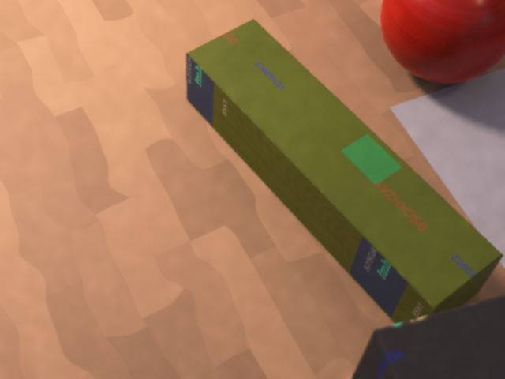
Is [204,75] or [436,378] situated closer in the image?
[436,378]

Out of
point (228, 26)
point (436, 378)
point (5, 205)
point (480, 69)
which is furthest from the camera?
point (228, 26)

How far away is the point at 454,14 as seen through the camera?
1.305 feet

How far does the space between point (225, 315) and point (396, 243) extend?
8.5 cm

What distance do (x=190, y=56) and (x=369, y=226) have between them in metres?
0.129

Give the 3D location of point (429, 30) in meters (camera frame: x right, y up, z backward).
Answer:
(0.091, 0.082, -0.403)

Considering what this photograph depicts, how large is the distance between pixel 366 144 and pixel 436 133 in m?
0.073

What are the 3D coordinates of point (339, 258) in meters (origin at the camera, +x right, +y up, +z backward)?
(0.042, -0.033, -0.377)

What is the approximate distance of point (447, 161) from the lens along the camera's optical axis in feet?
1.378

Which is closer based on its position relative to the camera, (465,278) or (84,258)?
(465,278)

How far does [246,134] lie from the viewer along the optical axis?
15.44 inches

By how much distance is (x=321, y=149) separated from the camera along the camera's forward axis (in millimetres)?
372

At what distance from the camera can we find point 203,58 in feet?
1.311

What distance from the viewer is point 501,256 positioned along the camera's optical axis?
0.346 metres

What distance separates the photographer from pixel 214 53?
402 millimetres

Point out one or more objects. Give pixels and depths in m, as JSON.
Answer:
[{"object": "box", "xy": [338, 176], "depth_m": 0.364}]

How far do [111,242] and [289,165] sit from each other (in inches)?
3.67

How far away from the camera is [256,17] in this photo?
472mm
